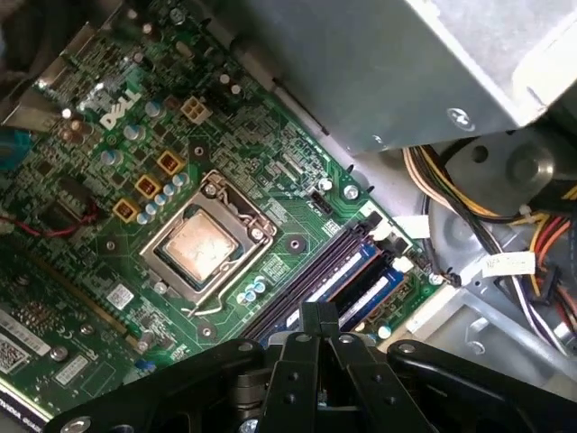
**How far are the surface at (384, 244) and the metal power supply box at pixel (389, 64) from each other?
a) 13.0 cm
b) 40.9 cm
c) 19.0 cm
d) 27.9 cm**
a)

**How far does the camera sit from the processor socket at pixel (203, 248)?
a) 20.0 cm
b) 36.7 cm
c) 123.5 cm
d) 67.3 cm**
a)

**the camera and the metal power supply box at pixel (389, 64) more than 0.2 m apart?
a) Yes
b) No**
b)

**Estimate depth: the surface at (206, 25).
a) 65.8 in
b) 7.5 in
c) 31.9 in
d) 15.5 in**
b)

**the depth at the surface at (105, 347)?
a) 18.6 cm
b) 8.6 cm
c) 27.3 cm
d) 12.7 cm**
a)

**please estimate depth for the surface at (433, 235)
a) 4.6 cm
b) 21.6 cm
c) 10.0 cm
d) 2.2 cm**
b)

